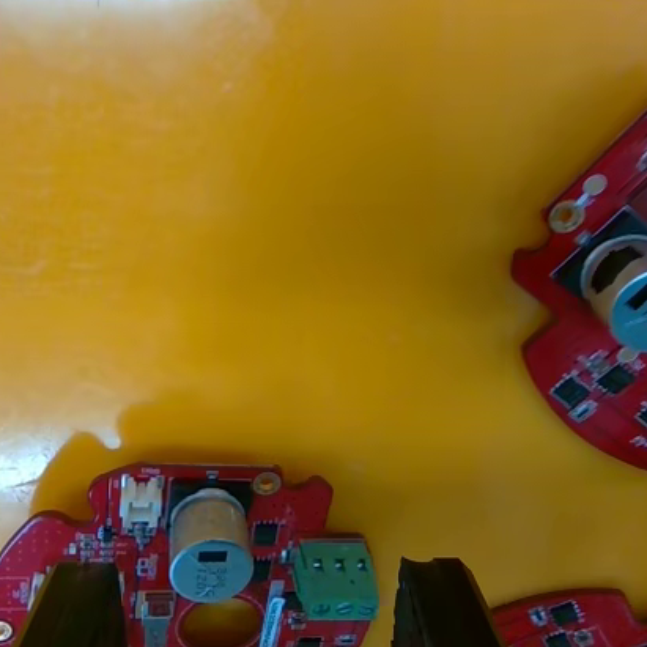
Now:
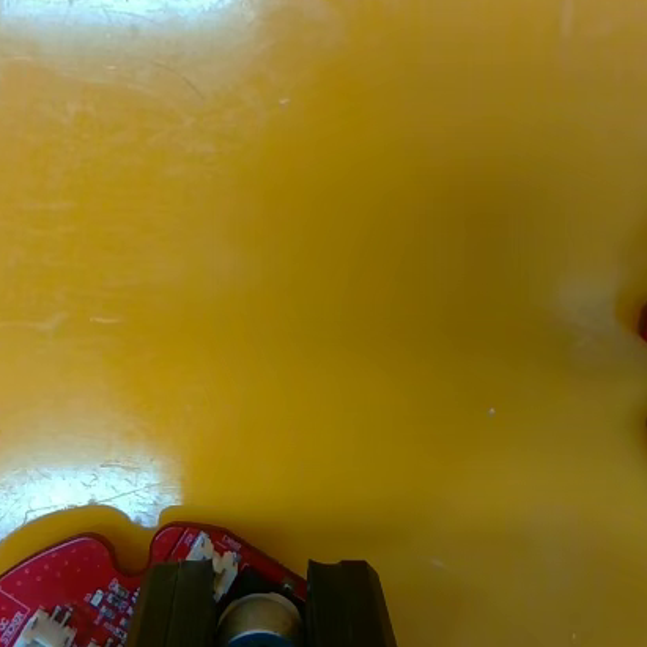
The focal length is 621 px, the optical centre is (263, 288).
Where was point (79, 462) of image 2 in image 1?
[60, 388]
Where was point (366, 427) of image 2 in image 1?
[297, 357]
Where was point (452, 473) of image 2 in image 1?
[369, 395]
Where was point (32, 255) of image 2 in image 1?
[20, 213]
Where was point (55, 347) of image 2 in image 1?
[40, 290]
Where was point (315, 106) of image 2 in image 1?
[251, 91]
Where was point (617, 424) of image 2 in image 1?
[501, 354]
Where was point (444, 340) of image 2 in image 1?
[360, 285]
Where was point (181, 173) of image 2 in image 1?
[143, 145]
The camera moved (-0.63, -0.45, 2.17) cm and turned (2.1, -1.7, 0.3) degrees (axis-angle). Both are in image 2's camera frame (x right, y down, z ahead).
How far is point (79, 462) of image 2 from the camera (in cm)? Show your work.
Same point in image 1: (60, 388)
Lens distortion: small
Without the rotation = (60, 388) rotated by (-2.1, 1.7, -0.3) degrees = (80, 411)
Disparity in y = 411 - 462 = -51 px
Pixels from centre = 411 - 288 = 123 px
Depth = (focal length * move down - pixels from centre * move ahead) / disparity = (621 * (-0.45) - 123 * 2.17) / (-51) = (-279.45 - 266.91) / (-51) = -546.36 / (-51) = 10.7 cm
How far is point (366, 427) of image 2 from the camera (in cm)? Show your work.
Same point in image 1: (297, 357)
Lens distortion: small
Without the rotation = (297, 357) rotated by (-2.1, 1.7, -0.3) degrees = (316, 380)
Disparity in x = 316 - 366 = -50 px
Pixels from centre = 316 - 263 = 53 px
Depth = (focal length * move right - pixels from centre * move ahead) / disparity = (621 * (-0.63) - 53 * 2.17) / (-50) = (-391.23 - 115.01) / (-50) = -506.24 / (-50) = 10.1 cm
